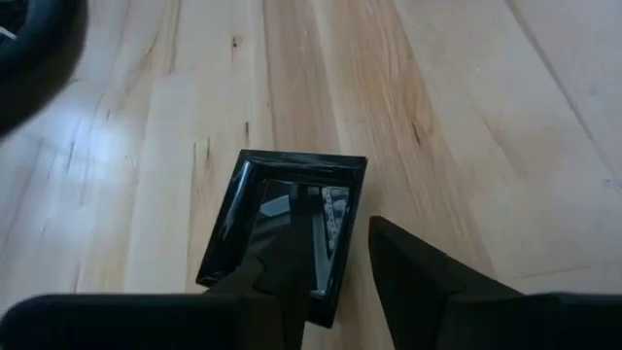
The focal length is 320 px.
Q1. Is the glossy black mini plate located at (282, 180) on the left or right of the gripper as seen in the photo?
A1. Left, no doubt.

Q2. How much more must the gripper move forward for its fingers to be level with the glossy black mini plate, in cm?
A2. That'd be 3.6 cm.

